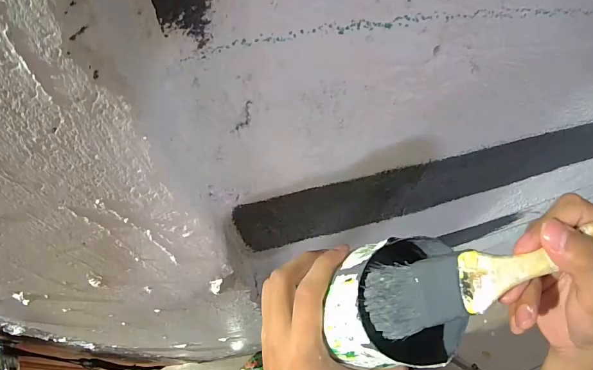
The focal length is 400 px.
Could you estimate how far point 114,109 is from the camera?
0.458 feet

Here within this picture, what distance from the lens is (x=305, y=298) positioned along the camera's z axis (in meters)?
0.246

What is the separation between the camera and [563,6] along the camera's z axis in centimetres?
18.9

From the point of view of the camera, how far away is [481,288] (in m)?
0.195

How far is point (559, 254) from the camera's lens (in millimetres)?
176

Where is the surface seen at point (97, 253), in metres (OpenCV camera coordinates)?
(-0.139, 0.047, 0.246)

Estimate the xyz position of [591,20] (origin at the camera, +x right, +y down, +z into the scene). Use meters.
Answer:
(0.201, -0.115, 0.200)

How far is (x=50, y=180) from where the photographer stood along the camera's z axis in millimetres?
163

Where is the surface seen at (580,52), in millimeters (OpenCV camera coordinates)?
(213, -101, 230)

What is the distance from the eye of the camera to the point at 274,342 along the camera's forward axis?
0.266m

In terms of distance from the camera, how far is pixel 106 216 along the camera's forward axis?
0.680ft

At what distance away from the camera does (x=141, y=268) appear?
292 millimetres
